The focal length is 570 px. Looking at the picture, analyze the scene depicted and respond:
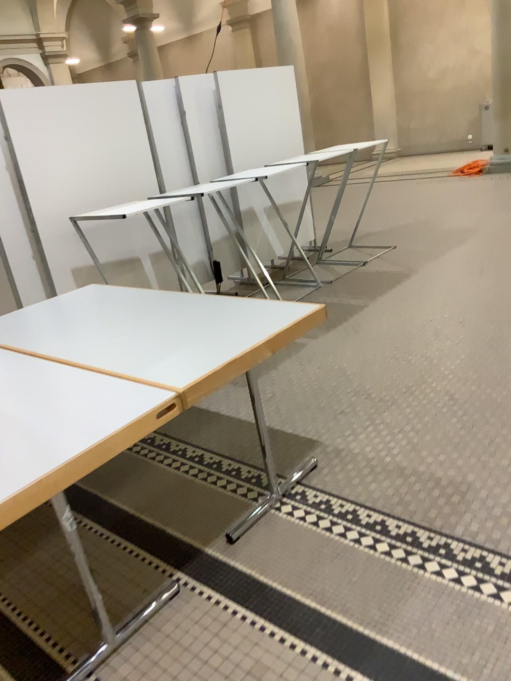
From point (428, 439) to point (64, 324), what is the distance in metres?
1.78

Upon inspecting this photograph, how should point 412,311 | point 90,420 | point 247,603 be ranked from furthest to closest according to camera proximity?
point 412,311
point 247,603
point 90,420

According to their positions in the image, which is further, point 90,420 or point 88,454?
point 90,420

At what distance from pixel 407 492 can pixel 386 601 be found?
0.56 metres

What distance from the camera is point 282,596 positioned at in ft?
6.21

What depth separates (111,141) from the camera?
431 centimetres

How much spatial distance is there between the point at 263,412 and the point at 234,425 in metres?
0.17

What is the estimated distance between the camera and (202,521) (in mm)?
2324

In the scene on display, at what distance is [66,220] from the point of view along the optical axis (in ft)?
13.2

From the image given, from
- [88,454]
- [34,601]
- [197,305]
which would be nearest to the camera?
[88,454]

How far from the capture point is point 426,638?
5.39ft

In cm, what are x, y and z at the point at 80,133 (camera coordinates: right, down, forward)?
(-125, -143, 406)

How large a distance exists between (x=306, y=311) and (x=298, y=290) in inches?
105

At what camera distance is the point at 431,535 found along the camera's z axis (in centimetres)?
204

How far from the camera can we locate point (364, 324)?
4039 millimetres

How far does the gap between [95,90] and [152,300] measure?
2.19 m

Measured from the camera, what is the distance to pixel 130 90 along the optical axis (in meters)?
4.38

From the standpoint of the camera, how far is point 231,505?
239 centimetres

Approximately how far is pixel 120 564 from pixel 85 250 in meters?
2.55

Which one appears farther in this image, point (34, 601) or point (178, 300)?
point (178, 300)

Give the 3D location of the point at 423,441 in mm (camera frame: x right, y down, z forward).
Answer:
(776, 499, 2604)

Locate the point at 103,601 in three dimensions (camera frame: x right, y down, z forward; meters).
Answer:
(-0.53, 0.94, 1.99)

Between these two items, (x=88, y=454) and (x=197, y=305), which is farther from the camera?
(x=197, y=305)
